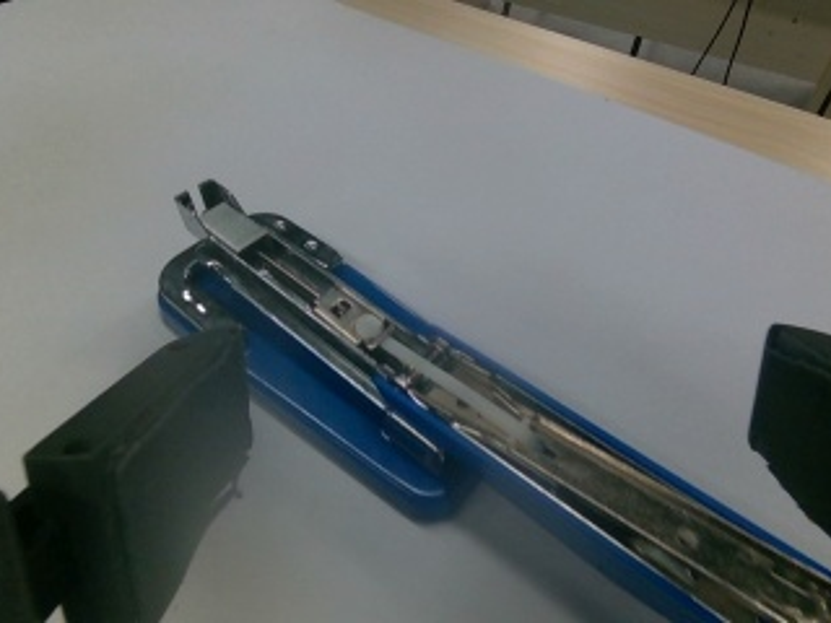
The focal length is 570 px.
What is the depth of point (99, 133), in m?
0.284
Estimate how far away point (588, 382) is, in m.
0.187
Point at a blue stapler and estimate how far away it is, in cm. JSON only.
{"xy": [416, 411], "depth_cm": 14.7}
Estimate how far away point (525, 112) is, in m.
0.297
